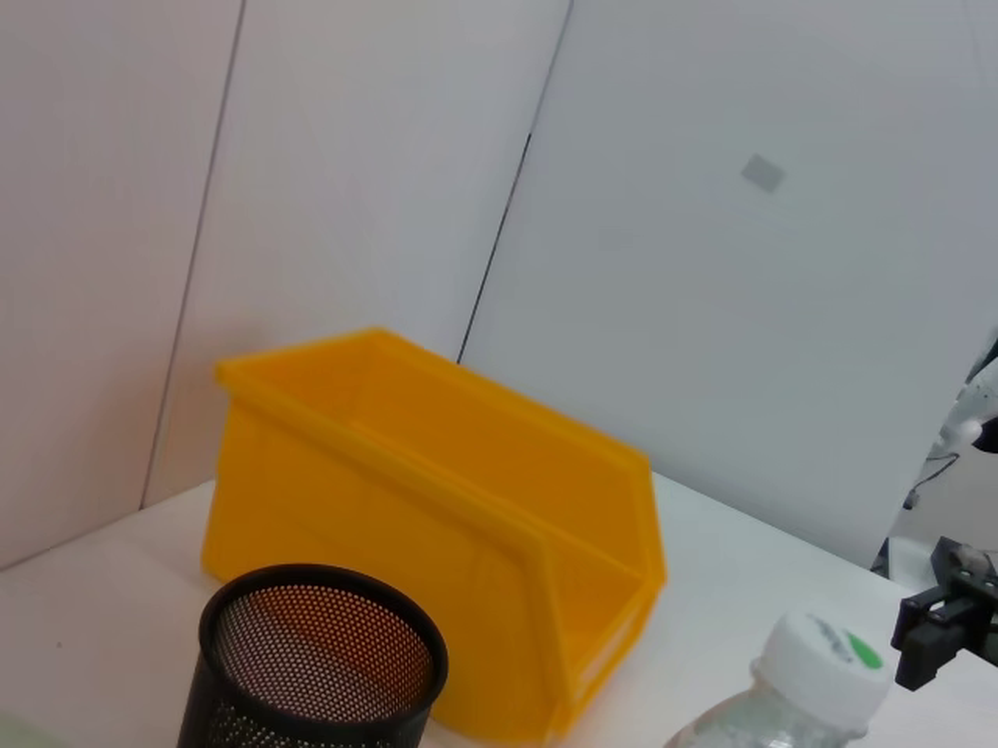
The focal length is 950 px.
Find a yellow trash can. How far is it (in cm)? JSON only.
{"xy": [379, 460], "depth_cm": 42.1}
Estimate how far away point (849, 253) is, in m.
0.757
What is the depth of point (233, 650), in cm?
33.3
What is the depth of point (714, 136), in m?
0.777
